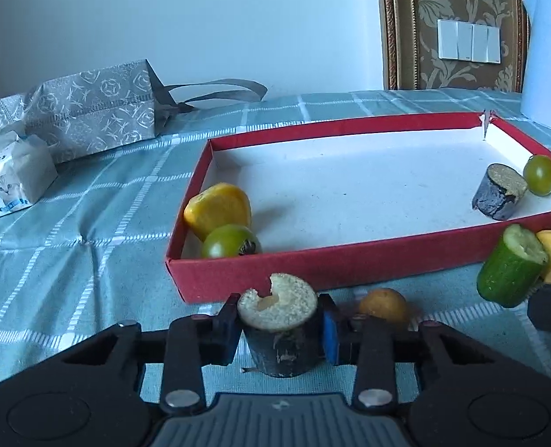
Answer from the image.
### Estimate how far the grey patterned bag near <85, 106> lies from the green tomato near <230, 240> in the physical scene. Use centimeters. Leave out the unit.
39.0

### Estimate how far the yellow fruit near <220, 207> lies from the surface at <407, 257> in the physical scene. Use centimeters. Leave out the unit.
11.6

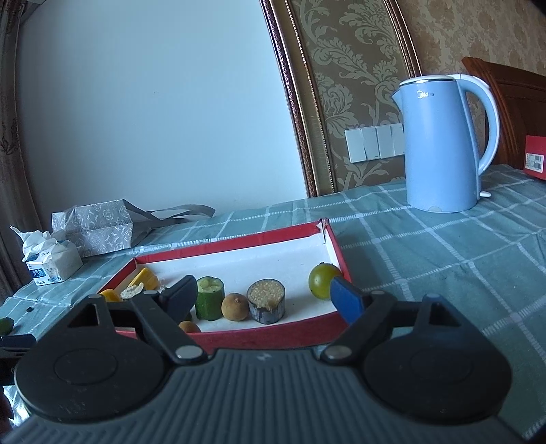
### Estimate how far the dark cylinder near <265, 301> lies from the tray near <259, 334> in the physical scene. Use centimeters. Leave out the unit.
4.0

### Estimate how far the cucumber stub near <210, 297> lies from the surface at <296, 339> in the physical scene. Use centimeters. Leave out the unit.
10.3

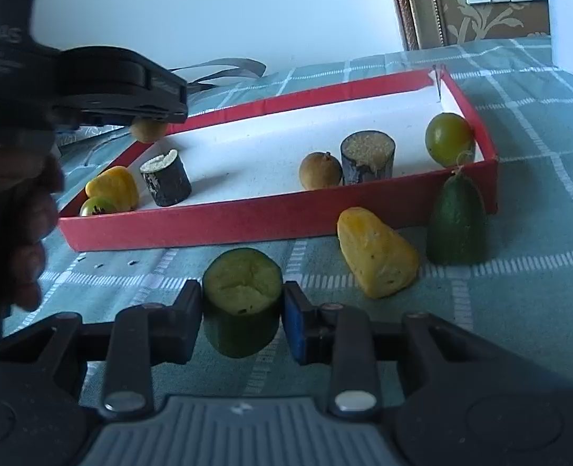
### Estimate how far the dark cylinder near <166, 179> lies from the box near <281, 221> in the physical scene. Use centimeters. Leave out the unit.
12.0

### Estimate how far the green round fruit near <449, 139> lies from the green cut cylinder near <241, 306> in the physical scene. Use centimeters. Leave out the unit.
18.3

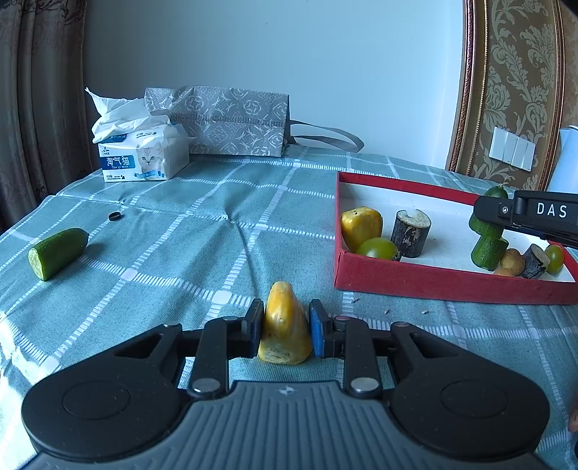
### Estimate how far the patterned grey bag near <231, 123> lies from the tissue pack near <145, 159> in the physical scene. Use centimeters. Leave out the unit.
17.7

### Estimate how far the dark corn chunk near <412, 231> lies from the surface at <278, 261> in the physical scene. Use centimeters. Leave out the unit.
12.1

